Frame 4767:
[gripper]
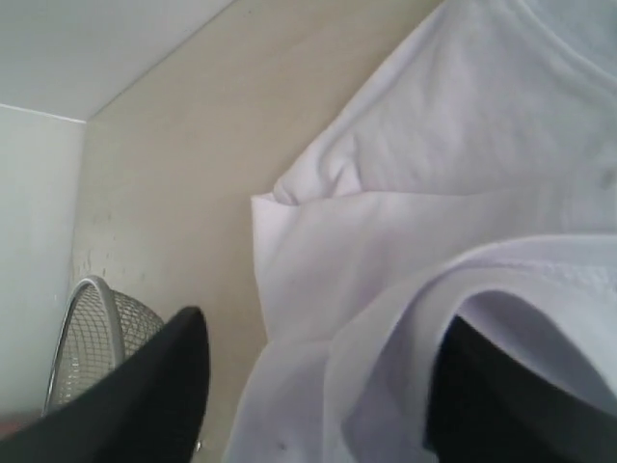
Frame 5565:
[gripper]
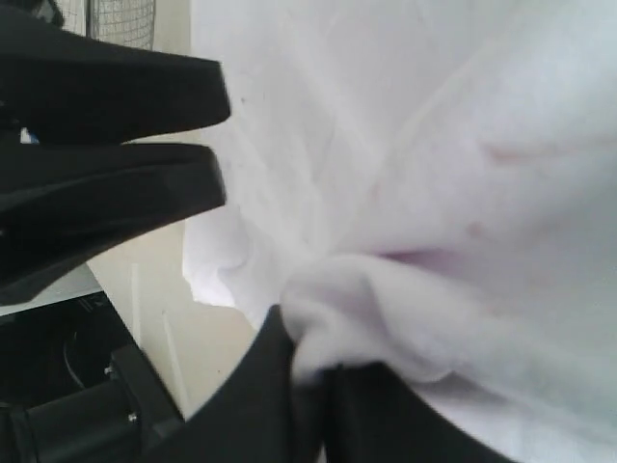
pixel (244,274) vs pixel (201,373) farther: Pixel (201,373).
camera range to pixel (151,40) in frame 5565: 0.350 m.
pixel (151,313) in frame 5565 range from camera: 0.489 m.
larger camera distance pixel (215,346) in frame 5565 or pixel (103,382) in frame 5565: Pixel (103,382) in frame 5565.
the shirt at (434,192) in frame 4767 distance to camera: 0.184 m.
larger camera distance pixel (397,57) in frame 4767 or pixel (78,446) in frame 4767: Pixel (397,57) in frame 4767.
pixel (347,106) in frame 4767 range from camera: 0.234 m.
